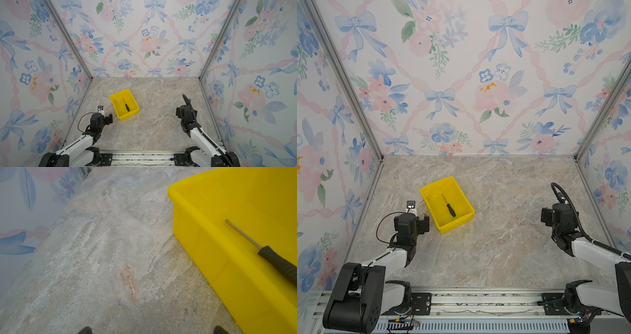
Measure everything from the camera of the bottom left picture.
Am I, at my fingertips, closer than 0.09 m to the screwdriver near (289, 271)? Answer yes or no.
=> No
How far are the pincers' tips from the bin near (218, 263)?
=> Approximately 92 mm.
